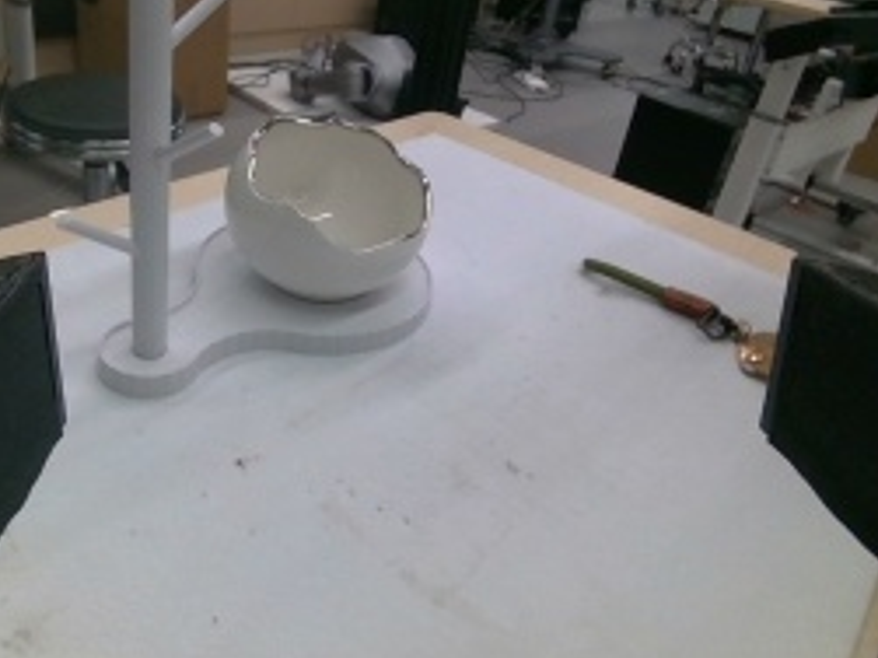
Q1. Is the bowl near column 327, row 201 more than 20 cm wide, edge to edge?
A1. no

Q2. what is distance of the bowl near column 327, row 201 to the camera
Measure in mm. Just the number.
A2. 540

